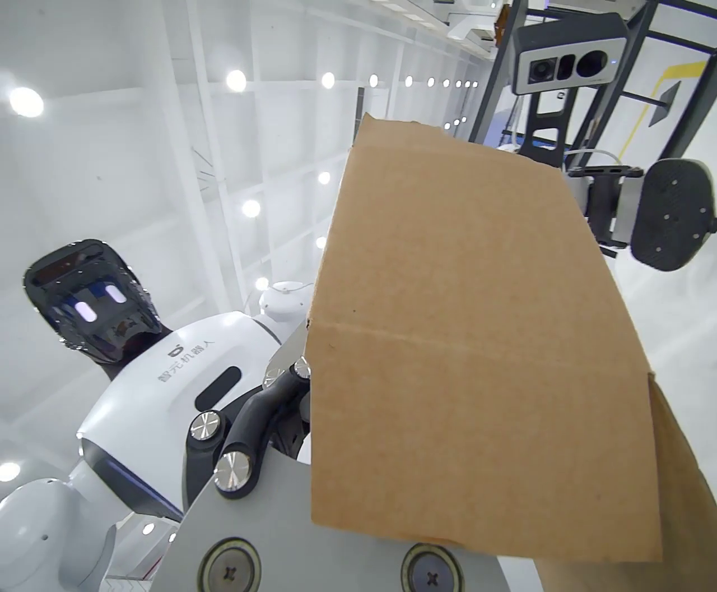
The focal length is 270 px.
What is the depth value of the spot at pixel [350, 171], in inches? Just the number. 3.3
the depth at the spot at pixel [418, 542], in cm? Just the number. 5.1
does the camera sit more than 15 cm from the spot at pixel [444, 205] no
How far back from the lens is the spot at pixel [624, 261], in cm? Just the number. 37.2
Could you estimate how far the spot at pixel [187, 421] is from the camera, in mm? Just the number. 310
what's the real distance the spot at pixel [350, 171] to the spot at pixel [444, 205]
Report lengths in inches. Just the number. 1.2
